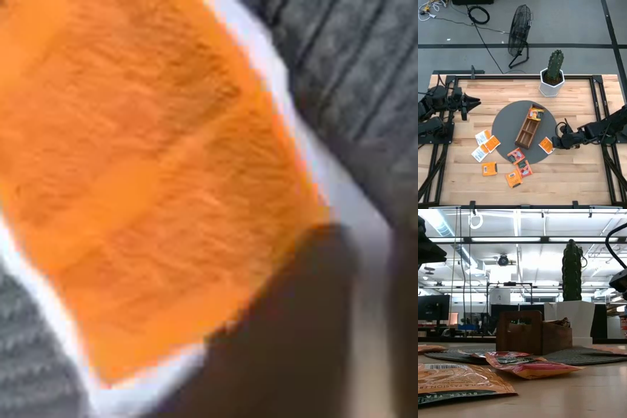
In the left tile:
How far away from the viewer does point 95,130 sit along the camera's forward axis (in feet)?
0.403

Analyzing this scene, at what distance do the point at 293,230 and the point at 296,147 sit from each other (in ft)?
0.035

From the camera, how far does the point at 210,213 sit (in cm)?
11.7

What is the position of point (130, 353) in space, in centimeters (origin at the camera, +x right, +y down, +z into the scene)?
(-1.1, 2.0, 13.7)

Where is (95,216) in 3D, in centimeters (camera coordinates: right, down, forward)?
(-1.5, 0.1, 13.0)

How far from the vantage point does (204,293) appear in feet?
0.406

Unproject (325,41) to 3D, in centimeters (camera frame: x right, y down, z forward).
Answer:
(1.3, -1.9, 10.2)

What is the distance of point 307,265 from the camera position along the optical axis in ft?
0.306

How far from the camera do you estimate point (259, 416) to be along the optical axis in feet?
0.211

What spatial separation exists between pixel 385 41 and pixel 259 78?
1.6 cm

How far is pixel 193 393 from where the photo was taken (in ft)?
0.227

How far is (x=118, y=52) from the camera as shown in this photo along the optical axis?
0.115 metres

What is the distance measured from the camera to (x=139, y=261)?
129 millimetres

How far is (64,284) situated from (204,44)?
48 millimetres

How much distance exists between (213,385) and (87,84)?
0.198 feet

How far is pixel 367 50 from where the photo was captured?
0.099 m
